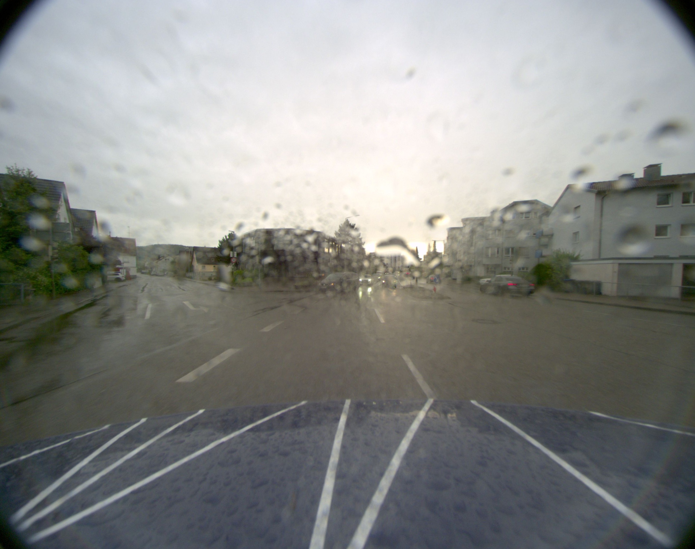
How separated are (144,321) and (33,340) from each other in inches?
97.0

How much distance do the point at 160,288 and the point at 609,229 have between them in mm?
43044

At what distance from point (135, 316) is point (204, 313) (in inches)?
95.4

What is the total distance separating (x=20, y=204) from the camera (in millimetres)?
13747

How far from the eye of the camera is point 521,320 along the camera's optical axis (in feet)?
27.7

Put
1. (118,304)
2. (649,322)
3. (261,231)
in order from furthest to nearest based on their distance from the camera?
(261,231) > (118,304) > (649,322)

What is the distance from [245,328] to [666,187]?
33.6m

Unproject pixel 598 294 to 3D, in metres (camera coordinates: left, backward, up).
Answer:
(-16.63, -16.27, -1.14)

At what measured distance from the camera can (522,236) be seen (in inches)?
1532

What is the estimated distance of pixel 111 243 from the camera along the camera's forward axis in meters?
29.8

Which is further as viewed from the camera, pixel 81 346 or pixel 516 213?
pixel 516 213

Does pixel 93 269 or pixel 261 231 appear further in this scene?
pixel 261 231

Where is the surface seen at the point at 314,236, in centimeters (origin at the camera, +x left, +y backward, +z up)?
(519, -3666, 609)

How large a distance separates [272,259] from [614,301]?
114 ft

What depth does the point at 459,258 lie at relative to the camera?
49.8 m

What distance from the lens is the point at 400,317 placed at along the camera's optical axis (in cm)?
909

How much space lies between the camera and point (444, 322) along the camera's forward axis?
8134 mm

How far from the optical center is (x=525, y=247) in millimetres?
38925

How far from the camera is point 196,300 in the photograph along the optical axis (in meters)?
15.0

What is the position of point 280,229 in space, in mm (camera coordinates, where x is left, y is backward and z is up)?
(9854, -35004, 6830)

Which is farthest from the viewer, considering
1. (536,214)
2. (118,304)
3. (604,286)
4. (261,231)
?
(536,214)

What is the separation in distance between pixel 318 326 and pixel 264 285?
20.9m

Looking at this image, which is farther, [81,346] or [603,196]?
[603,196]
